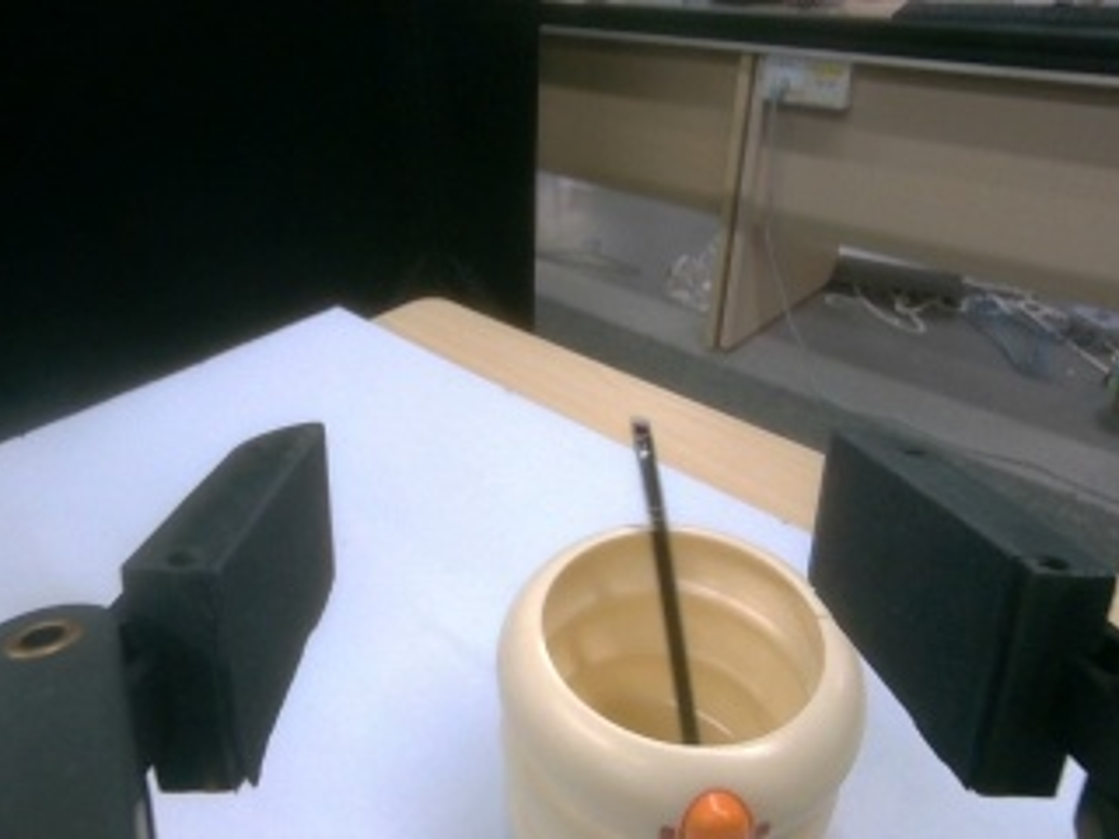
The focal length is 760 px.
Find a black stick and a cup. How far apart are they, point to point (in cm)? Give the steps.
Black stick: pixel (641, 424), depth ≈ 48.2 cm
Cup: pixel (610, 777), depth ≈ 18.6 cm
Difference across the image ≈ 10.4 cm
Depth difference = 48.2 − 18.6 = 29.6 cm
Distance = √(difference across the image² + depth difference²) = √(10.4² + 29.6²) = 31.4 cm
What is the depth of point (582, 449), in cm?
44.9
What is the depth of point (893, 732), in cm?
29.4
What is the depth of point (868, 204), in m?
1.519
